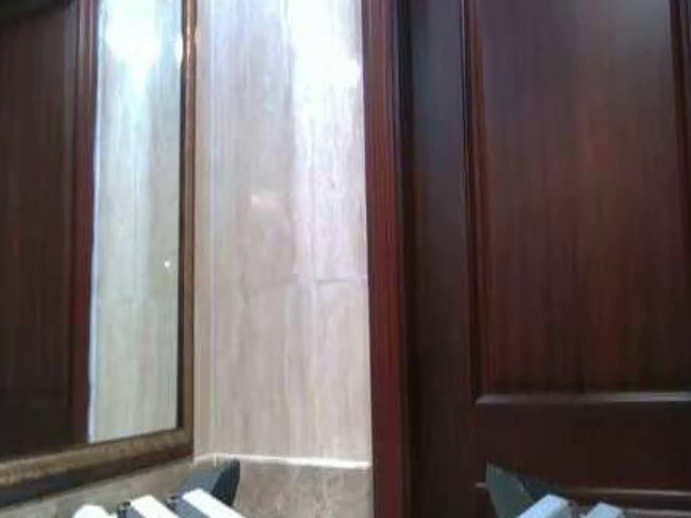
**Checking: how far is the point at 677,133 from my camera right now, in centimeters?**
approximately 102.1 cm

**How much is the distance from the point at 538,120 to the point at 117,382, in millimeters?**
approximately 1069 mm

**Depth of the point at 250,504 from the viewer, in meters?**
approximately 1.103 m

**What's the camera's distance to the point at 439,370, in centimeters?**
approximately 111.6 cm

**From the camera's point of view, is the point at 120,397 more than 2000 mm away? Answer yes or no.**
no

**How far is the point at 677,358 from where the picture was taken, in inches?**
approximately 38.5 in

